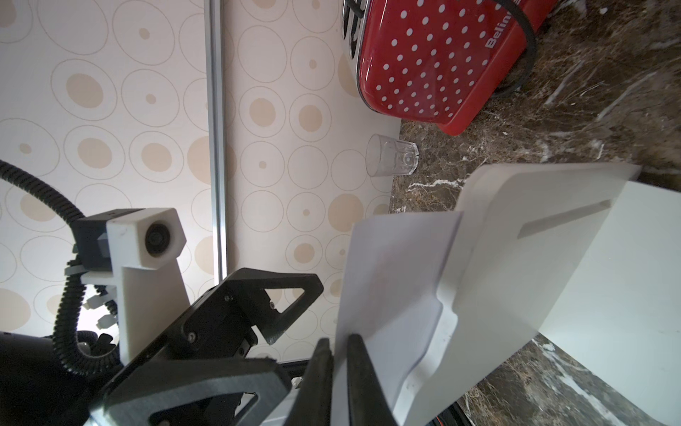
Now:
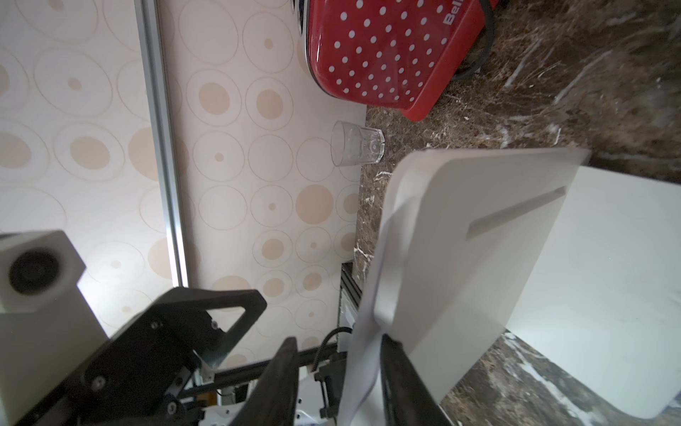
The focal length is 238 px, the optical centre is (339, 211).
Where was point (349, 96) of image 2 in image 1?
[392, 112]
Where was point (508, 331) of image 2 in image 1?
[545, 340]
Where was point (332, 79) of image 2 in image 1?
[378, 96]
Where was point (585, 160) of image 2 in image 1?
[634, 175]
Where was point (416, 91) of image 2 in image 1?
[455, 108]
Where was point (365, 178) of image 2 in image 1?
[397, 189]
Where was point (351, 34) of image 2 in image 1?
[399, 57]
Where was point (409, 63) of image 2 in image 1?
[450, 82]
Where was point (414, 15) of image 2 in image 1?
[458, 40]
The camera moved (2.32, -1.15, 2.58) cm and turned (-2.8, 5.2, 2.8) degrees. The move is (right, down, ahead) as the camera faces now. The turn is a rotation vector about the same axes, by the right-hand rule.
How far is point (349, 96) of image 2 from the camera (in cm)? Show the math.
Same point in image 1: (392, 112)
Lens distortion: small, but non-square pixels can throw off triangulation
Depth by eye ≈ 29.8 cm
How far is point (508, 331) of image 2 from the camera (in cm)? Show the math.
Same point in image 1: (545, 340)
Lens distortion: small, but non-square pixels can throw off triangulation
Depth by eye ≈ 25.4 cm
